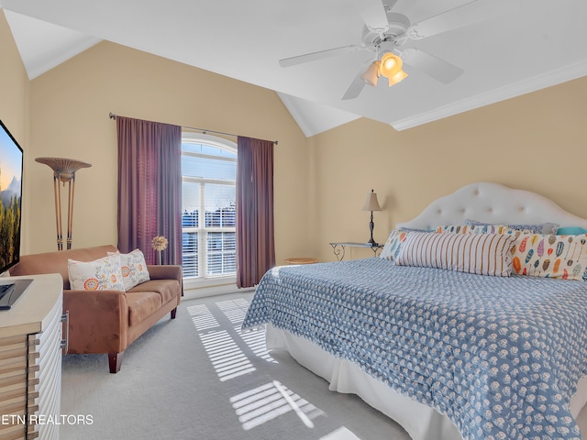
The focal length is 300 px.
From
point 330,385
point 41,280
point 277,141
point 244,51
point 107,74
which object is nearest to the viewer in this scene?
point 41,280

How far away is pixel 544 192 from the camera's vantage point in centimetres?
273

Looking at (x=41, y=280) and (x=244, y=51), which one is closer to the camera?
(x=41, y=280)

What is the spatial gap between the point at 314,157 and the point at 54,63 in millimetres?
3645

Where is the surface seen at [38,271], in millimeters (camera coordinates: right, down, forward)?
(-1971, 400, 2322)

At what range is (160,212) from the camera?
392 centimetres

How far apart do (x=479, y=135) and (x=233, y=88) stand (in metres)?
3.41

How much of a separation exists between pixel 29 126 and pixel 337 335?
149 inches

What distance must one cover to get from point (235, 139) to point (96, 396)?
363 cm

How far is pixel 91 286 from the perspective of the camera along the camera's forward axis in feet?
7.88

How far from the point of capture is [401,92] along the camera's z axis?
9.86 ft

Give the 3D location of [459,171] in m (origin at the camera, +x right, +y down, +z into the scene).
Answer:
(1.83, -0.53, 3.32)

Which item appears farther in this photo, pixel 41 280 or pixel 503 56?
pixel 503 56

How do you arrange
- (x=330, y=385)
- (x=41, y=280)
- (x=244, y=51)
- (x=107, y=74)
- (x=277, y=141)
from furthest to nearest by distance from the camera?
(x=277, y=141) > (x=107, y=74) > (x=244, y=51) > (x=330, y=385) > (x=41, y=280)

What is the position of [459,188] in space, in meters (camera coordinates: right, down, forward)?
(1.81, -0.34, 3.28)

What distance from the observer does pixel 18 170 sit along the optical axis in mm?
1638

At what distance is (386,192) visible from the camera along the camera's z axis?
406cm

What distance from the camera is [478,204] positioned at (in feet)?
9.95

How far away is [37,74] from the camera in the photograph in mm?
3256

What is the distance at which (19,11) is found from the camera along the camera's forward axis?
70.1 inches

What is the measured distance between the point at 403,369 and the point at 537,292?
90 centimetres

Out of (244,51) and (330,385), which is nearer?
(330,385)

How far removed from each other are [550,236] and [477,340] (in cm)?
171
